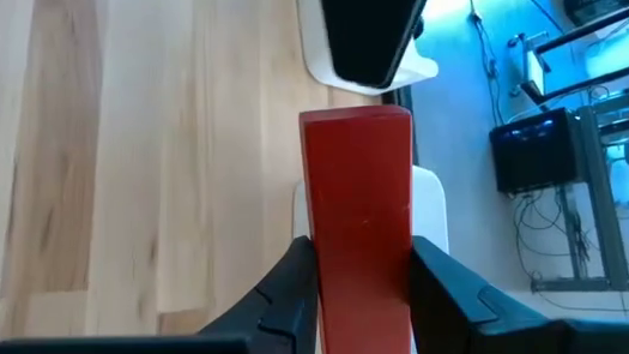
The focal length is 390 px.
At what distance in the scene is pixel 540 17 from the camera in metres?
4.13

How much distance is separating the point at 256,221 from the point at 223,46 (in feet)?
0.54

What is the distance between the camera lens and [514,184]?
2.77 metres

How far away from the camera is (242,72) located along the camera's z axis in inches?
14.50

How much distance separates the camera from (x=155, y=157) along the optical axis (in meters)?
0.30

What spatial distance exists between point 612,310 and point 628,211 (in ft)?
2.38

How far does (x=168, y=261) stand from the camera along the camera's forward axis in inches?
11.26

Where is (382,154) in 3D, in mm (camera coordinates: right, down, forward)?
(16, -5, 88)

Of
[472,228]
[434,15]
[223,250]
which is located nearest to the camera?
[223,250]

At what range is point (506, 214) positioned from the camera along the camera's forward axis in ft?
9.34

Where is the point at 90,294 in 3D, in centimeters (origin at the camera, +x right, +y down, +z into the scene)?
(-14.4, 7.6, 24.9)

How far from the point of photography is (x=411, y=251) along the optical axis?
0.10 meters

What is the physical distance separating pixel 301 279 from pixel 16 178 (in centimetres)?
23.9

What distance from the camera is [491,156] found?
113.52 inches

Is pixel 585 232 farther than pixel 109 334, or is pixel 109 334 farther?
pixel 585 232

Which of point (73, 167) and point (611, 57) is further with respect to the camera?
point (611, 57)

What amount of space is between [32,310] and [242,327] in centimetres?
23.5

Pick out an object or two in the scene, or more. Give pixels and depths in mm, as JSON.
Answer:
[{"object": "red bar", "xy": [356, 235], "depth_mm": 95}]
